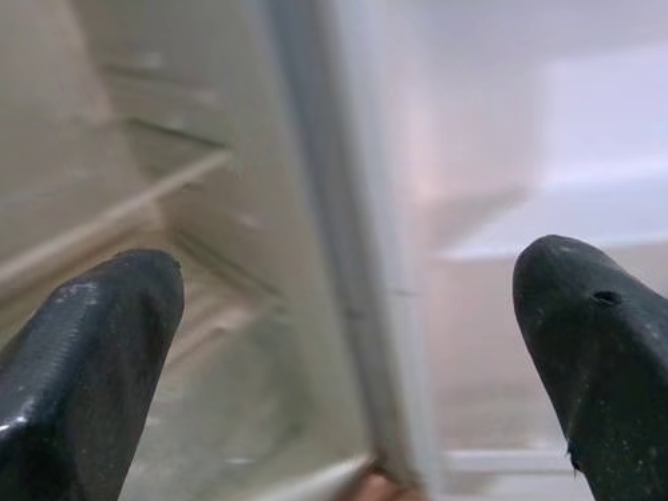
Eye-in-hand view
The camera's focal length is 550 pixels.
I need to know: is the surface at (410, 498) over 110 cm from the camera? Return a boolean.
false
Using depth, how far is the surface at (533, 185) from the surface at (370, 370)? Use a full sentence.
The distance from the surface at (533, 185) to the surface at (370, 370) is 24.7 cm.
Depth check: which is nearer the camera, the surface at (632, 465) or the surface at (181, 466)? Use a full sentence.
Of the surface at (632, 465) and the surface at (181, 466), the lower depth value goes to the surface at (632, 465).
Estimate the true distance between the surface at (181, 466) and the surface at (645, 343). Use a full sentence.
The 3D distance between the surface at (181, 466) and the surface at (645, 343) comes to 59.1 cm.
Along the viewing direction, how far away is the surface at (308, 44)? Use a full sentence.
The depth of the surface at (308, 44) is 34.8 cm.
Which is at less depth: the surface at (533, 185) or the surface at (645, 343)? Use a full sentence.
Of the surface at (533, 185) and the surface at (645, 343), the one in front from the camera's view is the surface at (645, 343).
